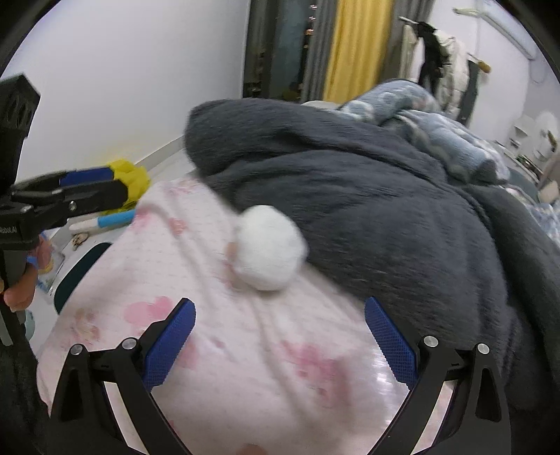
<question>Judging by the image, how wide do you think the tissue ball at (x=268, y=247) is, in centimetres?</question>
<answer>5.9 cm</answer>
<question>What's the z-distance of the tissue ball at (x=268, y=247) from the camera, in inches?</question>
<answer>6.1 in</answer>
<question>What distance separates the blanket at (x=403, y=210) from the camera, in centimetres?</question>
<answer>16.8 cm</answer>
